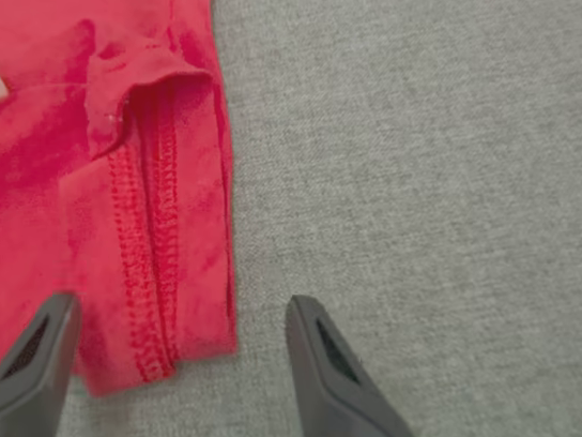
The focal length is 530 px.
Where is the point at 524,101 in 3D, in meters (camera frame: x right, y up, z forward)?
(0.058, 0.029, 0.151)

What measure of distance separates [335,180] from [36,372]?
86 millimetres

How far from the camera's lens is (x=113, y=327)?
111mm

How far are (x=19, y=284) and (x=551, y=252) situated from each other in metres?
0.122

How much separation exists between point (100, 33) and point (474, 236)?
0.372 feet

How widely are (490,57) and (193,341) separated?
113 mm

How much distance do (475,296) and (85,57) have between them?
0.392 feet

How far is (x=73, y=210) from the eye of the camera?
0.120m

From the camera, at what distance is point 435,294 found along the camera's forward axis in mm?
121

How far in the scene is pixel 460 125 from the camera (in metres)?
0.147

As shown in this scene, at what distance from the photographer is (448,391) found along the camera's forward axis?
0.361 feet

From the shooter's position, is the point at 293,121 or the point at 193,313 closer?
the point at 193,313

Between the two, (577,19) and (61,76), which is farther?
(577,19)

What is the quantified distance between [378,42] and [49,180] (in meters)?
0.102

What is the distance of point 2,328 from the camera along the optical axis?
4.42 inches

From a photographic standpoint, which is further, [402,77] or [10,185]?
[402,77]

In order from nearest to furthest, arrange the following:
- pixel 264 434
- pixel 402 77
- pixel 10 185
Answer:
pixel 264 434
pixel 10 185
pixel 402 77

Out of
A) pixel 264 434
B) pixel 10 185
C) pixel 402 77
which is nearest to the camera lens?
pixel 264 434

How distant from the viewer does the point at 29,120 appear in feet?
0.439

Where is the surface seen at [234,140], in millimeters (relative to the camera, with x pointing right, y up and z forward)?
(-16, 21, 147)

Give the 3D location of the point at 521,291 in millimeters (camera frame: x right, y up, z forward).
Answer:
(48, -16, 122)

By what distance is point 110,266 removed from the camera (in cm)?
11.5

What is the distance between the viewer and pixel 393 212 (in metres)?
0.133
